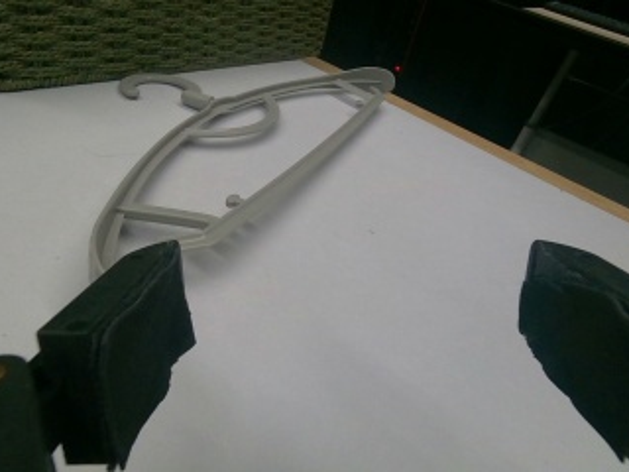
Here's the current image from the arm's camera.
the spot at (99, 274) depth value (centimeters) = 18
the spot at (586, 164) depth value (centimeters) = 148
the spot at (114, 339) depth value (centimeters) = 6
the spot at (510, 156) depth value (centimeters) = 49
the spot at (529, 235) depth value (centimeters) = 32
the spot at (449, 101) depth value (centimeters) = 155
